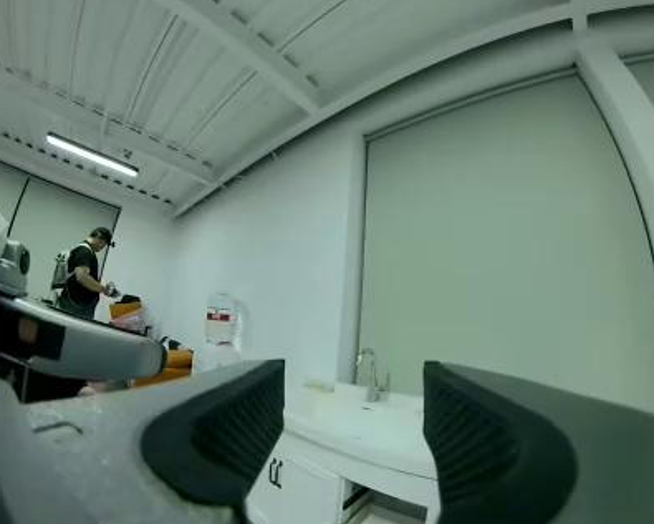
<question>How much distance lies between the spot at pixel 467,32 and the spot at pixel 303,286, point to point (m)? Round it. Answer in a sentence.</question>
<answer>The estimated distance from the spot at pixel 303,286 to the spot at pixel 467,32 is 1.9 metres.</answer>
<question>If I'm looking through this camera, how far away is the spot at pixel 467,32 (m)? Round it. Answer in a sentence.</question>
<answer>From where the picture was taken, the spot at pixel 467,32 is about 1.0 metres away.</answer>
<question>Any idea how far the spot at pixel 308,354 is from the spot at pixel 413,271 (m)? Round it. Answer in a sentence.</question>
<answer>The distance separating the spot at pixel 308,354 and the spot at pixel 413,271 is roughly 0.8 metres.</answer>
<question>Is the spot at pixel 308,354 set back farther from the camera than the spot at pixel 191,282? (Y/N)</question>
<answer>N</answer>
<question>The spot at pixel 325,390 vs the spot at pixel 216,229: is the first one nearer the camera? (Y/N)</question>
<answer>Y</answer>
<question>Order the spot at pixel 303,286 and the spot at pixel 413,271 by distance to the camera: which is closest? Answer in a sentence.</question>
<answer>Of the spot at pixel 303,286 and the spot at pixel 413,271, nearest the camera position is the spot at pixel 413,271.</answer>
<question>What is the distance between the spot at pixel 191,282 and the spot at pixel 216,229, measured point to point (m)? Round it. Answer in a sentence.</question>
<answer>Measured in 3D, the distance from the spot at pixel 191,282 to the spot at pixel 216,229 is 0.8 metres.</answer>
